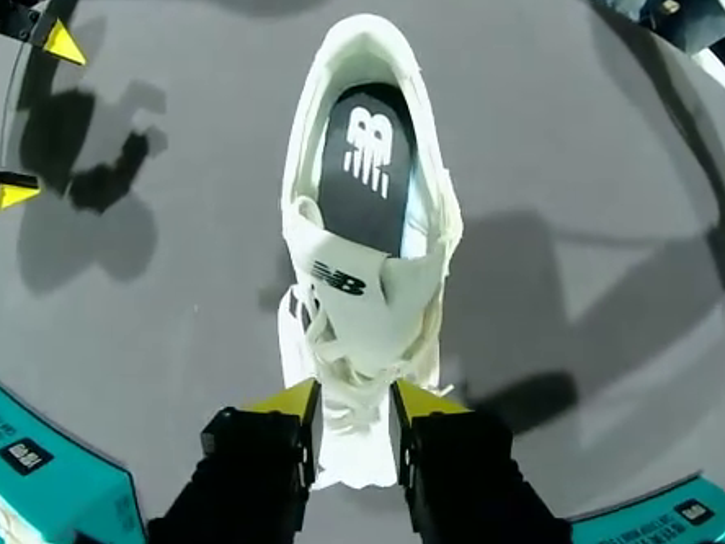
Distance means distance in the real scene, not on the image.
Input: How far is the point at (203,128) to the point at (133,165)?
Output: Close to 0.079m.
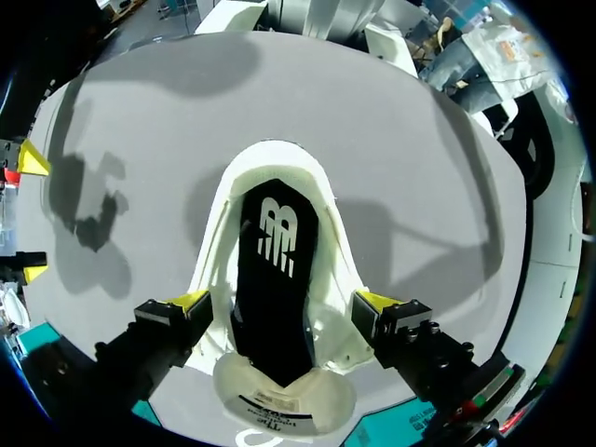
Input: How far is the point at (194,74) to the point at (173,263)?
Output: Close to 0.238m.
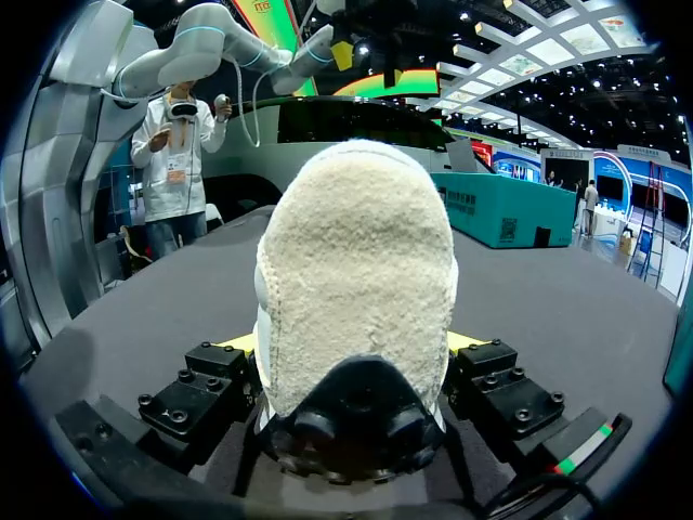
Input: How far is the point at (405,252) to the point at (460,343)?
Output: Close to 0.058m.
